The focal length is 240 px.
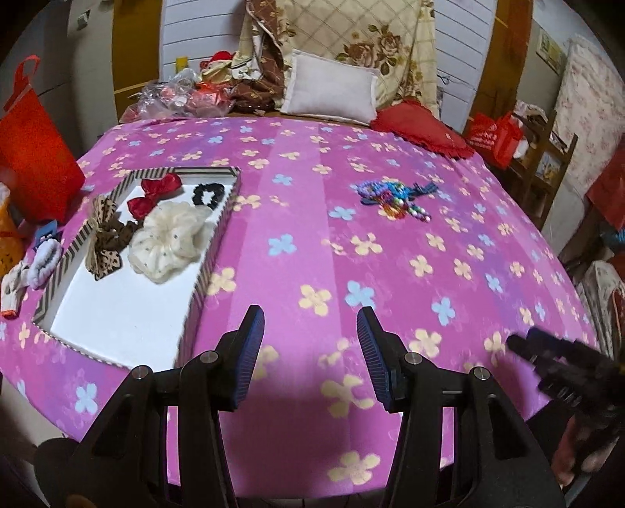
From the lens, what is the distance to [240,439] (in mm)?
154

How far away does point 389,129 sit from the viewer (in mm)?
790

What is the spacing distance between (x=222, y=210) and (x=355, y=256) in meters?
0.182

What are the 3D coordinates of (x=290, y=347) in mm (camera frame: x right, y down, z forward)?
(-18, 89, 221)

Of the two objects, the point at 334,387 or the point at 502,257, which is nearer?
the point at 334,387

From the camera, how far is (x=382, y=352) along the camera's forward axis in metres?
0.081

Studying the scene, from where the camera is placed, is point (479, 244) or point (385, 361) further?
point (479, 244)

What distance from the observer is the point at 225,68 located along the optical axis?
2.550 ft

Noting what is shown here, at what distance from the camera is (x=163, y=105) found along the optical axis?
64.8 cm

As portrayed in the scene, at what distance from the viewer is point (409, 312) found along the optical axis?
0.264 metres

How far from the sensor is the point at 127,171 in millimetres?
409

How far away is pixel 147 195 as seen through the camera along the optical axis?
322 millimetres

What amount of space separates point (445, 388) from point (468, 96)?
162.5 cm

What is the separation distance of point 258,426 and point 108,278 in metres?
0.254

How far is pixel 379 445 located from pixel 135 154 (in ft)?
2.441

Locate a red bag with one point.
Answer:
(33, 156)

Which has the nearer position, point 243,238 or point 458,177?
point 243,238

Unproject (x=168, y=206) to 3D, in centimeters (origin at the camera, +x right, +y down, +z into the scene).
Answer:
(-19.7, -6.9, 29.2)
